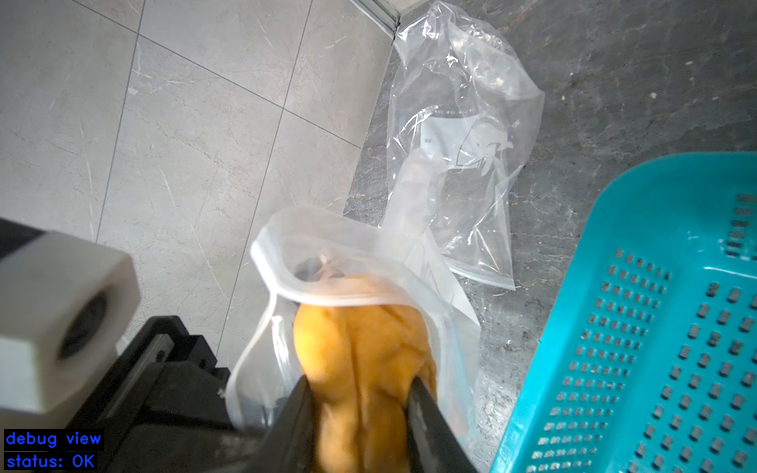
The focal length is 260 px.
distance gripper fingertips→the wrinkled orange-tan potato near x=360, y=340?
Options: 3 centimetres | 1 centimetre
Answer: 3 centimetres
